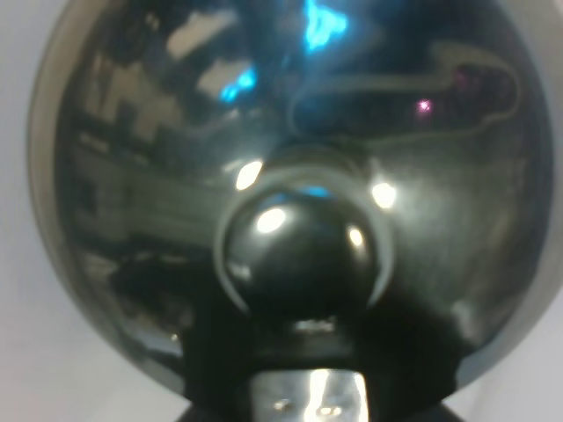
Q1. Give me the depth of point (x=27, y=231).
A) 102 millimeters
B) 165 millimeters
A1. B) 165 millimeters

